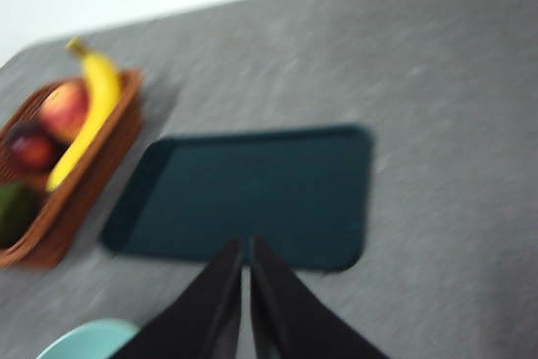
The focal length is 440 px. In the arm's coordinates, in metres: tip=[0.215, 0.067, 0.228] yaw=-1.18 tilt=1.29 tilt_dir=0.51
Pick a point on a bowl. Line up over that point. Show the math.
Bowl: pixel (85, 347)
Going straight down, the gripper lands: below the picture
Offset right in the picture ~ -0.197 m
Offset up in the picture ~ 0.087 m
Picture right, in the arm's axes = (cos(yaw), sin(yaw)) = (cos(-1.18), sin(-1.18)) = (0.381, -0.925)
Picture up, in the arm's axes = (-sin(yaw), cos(yaw)) = (0.925, 0.381)
Move = offset right * picture right + offset up * picture up = -0.197 * (0.381, -0.925) + 0.087 * (0.925, 0.381) = (0.005, 0.215) m
Target = tip + move = (0.215, 0.067) + (0.005, 0.215) = (0.220, 0.282) m
Length of the move = sqrt(0.005**2 + 0.215**2) = 0.215 m
Lined up before moving (within 0.02 m)? 0.215 >= 0.02, so no
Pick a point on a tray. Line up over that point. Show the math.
Tray: pixel (246, 191)
Going straight down, the gripper lands: below the picture
Offset right in the picture ~ -0.078 m
Offset up in the picture ~ 0.233 m
Picture right, in the arm's axes = (cos(yaw), sin(yaw)) = (cos(-1.18), sin(-1.18)) = (0.381, -0.925)
Picture up, in the arm's axes = (-sin(yaw), cos(yaw)) = (0.925, 0.381)
Move = offset right * picture right + offset up * picture up = -0.078 * (0.381, -0.925) + 0.233 * (0.925, 0.381) = (0.186, 0.161) m
Target = tip + move = (0.215, 0.067) + (0.186, 0.161) = (0.401, 0.228) m
Length of the move = sqrt(0.186**2 + 0.161**2) = 0.246 m
Lined up before moving (within 0.02 m)? 0.246 >= 0.02, so no
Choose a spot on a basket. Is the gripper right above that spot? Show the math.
Basket: pixel (80, 206)
Going straight down, the gripper lands: below the picture
Offset right in the picture ~ -0.261 m
Offset up in the picture ~ 0.256 m
Picture right, in the arm's axes = (cos(yaw), sin(yaw)) = (cos(-1.18), sin(-1.18)) = (0.381, -0.925)
Picture up, in the arm's axes = (-sin(yaw), cos(yaw)) = (0.925, 0.381)
Move = offset right * picture right + offset up * picture up = -0.261 * (0.381, -0.925) + 0.256 * (0.925, 0.381) = (0.137, 0.339) m
Target = tip + move = (0.215, 0.067) + (0.137, 0.339) = (0.352, 0.406) m
Length of the move = sqrt(0.137**2 + 0.339**2) = 0.366 m
Lined up (within 0.02 m)? 0.366 >= 0.02, so no
